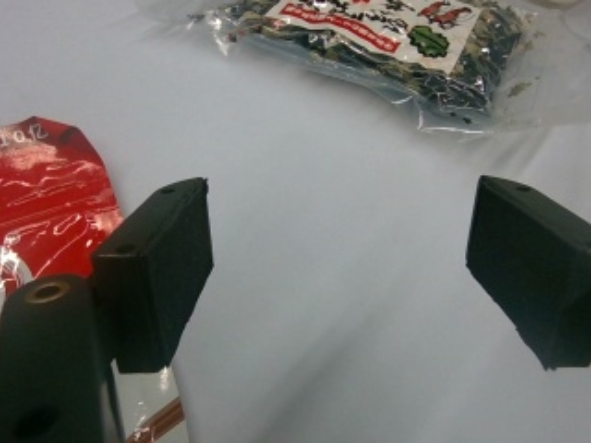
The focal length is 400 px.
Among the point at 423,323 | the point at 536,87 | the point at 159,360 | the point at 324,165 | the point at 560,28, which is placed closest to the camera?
the point at 159,360

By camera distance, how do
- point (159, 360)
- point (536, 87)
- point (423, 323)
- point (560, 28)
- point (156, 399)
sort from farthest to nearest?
point (560, 28) → point (536, 87) → point (423, 323) → point (156, 399) → point (159, 360)

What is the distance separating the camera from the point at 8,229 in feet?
0.525

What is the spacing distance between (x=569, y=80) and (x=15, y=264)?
0.292m

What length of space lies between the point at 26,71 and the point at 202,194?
193mm

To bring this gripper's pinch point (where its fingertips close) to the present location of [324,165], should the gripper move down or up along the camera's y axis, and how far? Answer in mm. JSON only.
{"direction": "up", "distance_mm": 23}

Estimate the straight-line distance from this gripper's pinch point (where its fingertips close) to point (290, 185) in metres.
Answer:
0.085

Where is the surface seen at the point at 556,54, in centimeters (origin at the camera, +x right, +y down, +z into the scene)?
(16.5, -10.6, 24.3)

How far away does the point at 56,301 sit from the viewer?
0.067 meters

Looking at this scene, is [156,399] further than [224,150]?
No

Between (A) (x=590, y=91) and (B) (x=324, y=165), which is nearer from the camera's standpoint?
(B) (x=324, y=165)

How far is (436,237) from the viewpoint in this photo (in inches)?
7.06

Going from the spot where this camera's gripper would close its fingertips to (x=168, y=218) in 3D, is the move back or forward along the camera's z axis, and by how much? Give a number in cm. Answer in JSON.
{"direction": "back", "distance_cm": 2.4}

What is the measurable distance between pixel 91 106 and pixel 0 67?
61mm

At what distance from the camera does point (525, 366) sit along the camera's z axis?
14.9 centimetres

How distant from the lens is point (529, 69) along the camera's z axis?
0.773ft

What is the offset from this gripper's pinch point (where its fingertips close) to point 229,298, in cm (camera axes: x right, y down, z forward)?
(-3.6, 3.4, 4.9)

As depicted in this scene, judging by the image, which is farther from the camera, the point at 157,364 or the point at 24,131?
the point at 24,131

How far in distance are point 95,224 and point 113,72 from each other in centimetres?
10.8

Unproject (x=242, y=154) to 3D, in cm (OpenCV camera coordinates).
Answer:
(-2.6, -3.3, 20.0)

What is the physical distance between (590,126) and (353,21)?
0.157 metres

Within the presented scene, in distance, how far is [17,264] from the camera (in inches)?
6.07

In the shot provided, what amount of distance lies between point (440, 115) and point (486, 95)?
0.035 meters

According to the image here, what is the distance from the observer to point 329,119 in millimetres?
219

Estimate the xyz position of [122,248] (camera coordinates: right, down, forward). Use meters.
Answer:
(-0.031, 0.005, 0.073)

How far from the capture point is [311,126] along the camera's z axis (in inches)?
8.45

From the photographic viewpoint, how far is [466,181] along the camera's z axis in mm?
199
